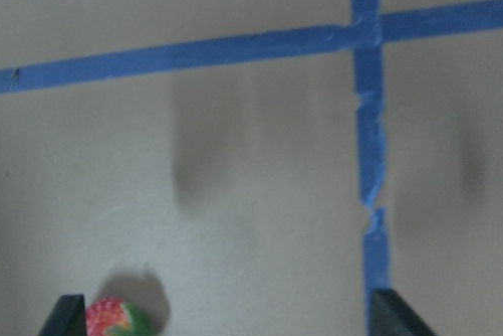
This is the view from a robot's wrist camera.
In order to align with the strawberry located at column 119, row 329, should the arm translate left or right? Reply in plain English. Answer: Relative to the gripper, the strawberry located at column 119, row 329 is on the left.
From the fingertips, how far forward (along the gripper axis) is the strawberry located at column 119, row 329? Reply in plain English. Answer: The along-axis distance from the fingertips to the strawberry located at column 119, row 329 works out to 1.7 cm.
